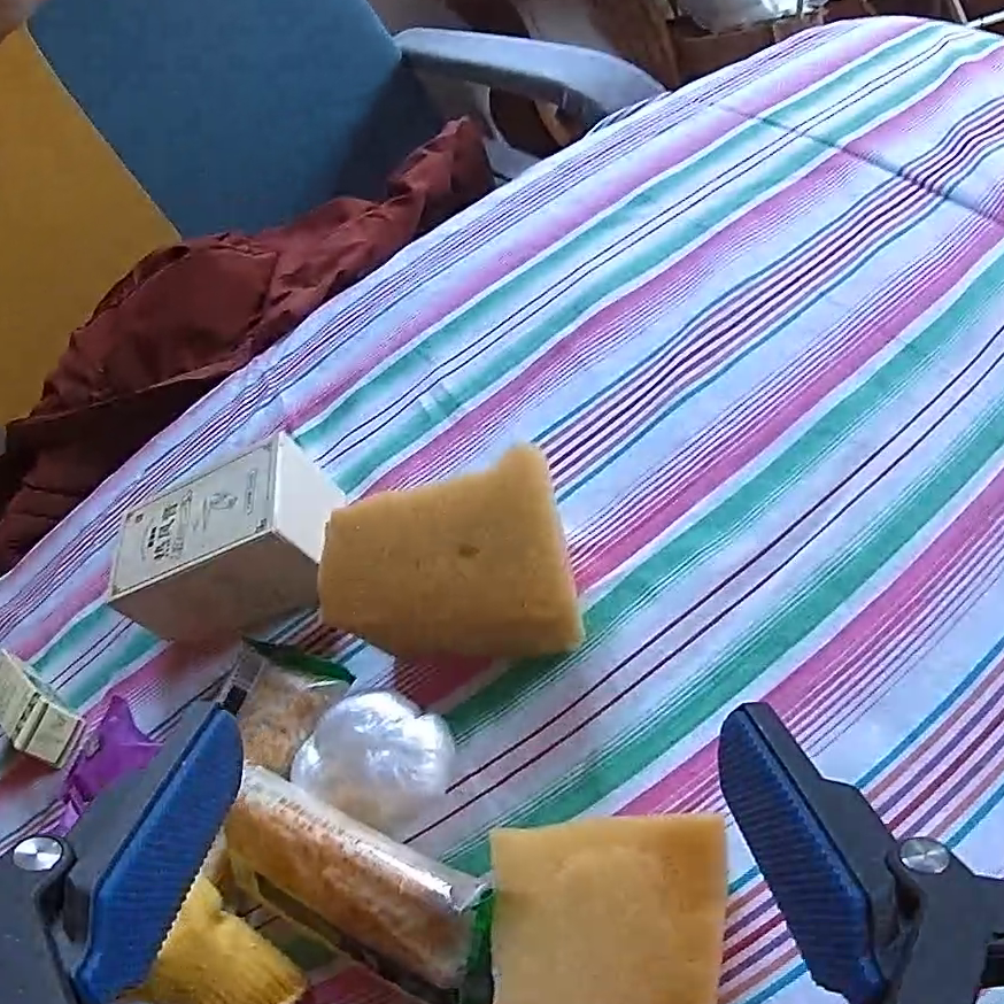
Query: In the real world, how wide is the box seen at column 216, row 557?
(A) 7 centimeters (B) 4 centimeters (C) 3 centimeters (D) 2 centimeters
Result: (A)
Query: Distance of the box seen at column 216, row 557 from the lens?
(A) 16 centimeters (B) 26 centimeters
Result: (B)
